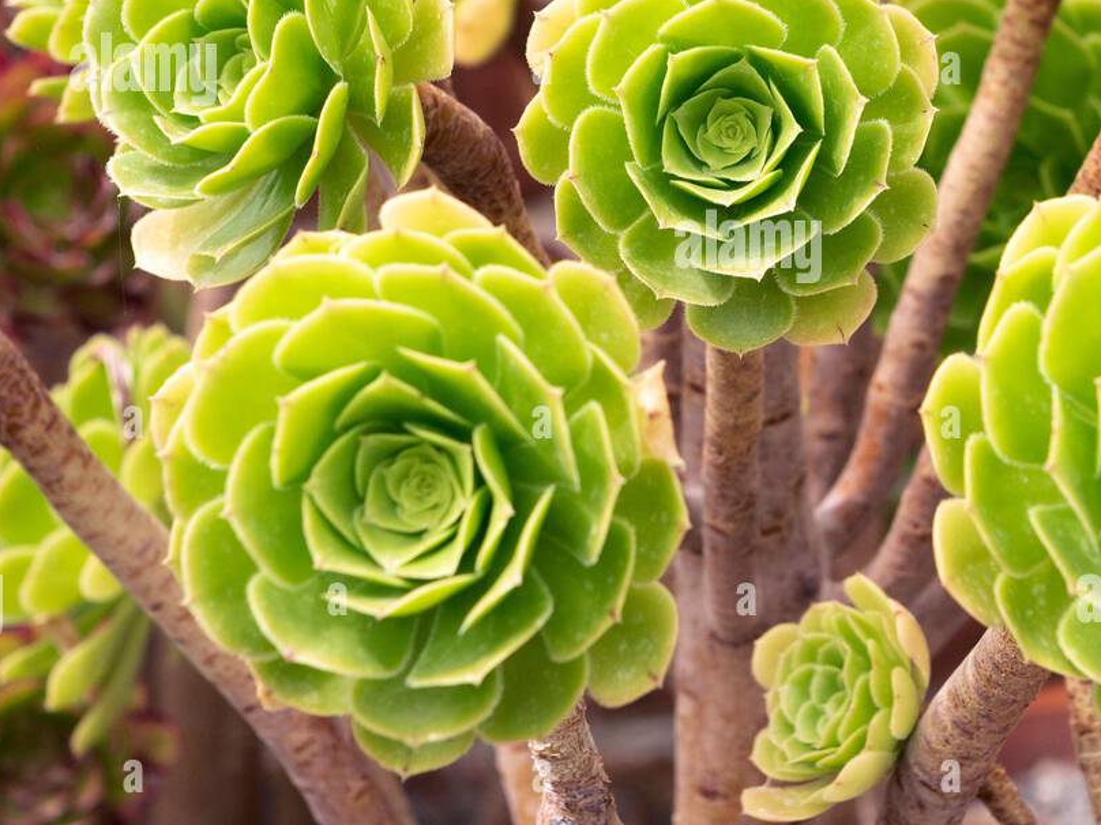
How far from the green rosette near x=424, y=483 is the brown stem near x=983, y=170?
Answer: About 274 mm apart.
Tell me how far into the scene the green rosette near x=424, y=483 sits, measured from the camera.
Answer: The depth is 614 mm.
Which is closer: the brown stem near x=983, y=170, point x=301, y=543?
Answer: It's point x=301, y=543.
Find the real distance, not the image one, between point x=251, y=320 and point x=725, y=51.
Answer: That's roughly 141 mm.
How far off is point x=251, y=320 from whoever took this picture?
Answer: Its depth is about 607 mm.
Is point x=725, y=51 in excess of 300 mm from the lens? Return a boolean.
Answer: true
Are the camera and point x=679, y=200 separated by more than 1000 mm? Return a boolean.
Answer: false
